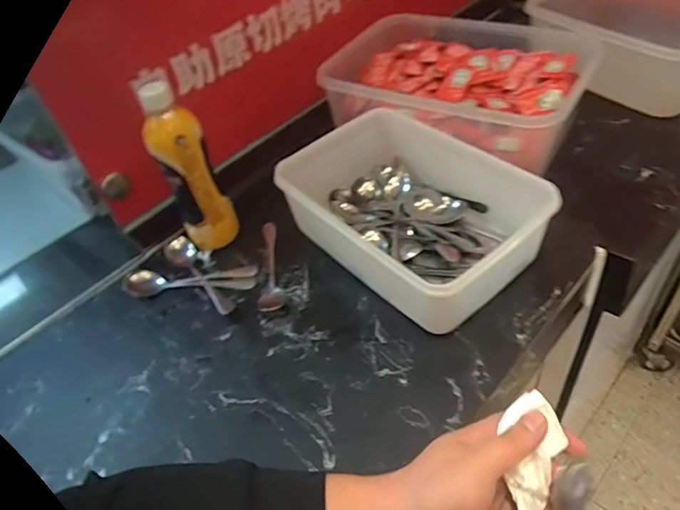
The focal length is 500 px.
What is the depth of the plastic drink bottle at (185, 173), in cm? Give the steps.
Opposite edges: (148, 82), (225, 247)
Real size across the view ~ 22.1 cm
Size in pixels = sqrt((225 - 148)**2 + (247 - 82)**2) = 182 px
Depth = focal length * real size / size in pixels = 500 * 22.1 / 182 = 60.7 cm
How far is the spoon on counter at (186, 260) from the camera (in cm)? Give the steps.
Opposite edges: (170, 241), (235, 308)
Real size across the view ~ 11.6 cm
Size in pixels = sqrt((235 - 170)**2 + (308 - 241)**2) = 93 px
Depth = focal length * real size / size in pixels = 500 * 11.6 / 93 = 62.4 cm
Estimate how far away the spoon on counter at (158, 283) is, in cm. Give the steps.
Opposite edges: (122, 284), (256, 279)
Real size across the view ~ 16.7 cm
Size in pixels = sqrt((256 - 122)**2 + (284 - 279)**2) = 134 px
Depth = focal length * real size / size in pixels = 500 * 16.7 / 134 = 62.3 cm
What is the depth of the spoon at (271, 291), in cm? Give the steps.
Opposite edges: (272, 222), (272, 311)
Real size across the view ~ 11.1 cm
Size in pixels = 311 - 222 = 89 px
Depth = focal length * real size / size in pixels = 500 * 11.1 / 89 = 62.4 cm
